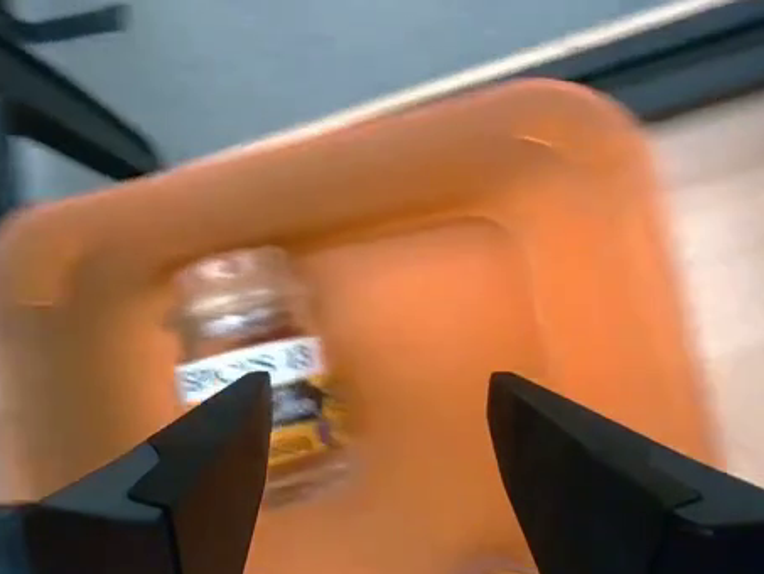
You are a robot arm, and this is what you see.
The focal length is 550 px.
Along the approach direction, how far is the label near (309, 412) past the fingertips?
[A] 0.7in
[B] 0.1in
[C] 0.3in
A
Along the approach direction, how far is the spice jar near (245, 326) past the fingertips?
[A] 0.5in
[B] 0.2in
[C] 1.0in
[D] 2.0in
C
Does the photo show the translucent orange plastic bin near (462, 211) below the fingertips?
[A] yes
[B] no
B
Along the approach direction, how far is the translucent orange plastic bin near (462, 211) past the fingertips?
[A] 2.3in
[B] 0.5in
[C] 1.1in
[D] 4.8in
A
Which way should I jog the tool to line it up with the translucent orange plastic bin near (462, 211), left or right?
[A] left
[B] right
B
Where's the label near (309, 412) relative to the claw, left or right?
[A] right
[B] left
B
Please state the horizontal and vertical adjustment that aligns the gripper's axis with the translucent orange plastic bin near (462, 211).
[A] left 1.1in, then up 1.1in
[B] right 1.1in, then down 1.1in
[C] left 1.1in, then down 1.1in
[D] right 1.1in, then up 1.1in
D
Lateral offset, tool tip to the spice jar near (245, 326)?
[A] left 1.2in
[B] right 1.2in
A
